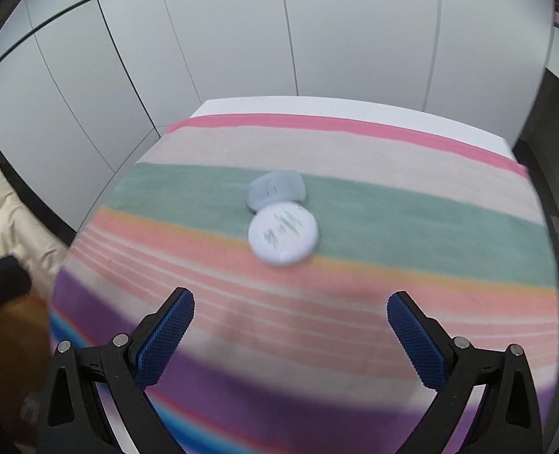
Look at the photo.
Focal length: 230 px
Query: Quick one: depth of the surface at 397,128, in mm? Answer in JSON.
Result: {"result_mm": 257}
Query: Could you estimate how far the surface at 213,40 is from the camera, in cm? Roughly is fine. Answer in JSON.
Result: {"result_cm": 64}
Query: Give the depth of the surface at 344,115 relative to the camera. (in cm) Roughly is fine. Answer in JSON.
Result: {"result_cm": 28}
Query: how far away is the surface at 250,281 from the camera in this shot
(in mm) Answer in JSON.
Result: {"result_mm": 182}
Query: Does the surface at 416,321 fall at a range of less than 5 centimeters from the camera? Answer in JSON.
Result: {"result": false}
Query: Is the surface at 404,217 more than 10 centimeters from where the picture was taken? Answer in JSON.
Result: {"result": true}
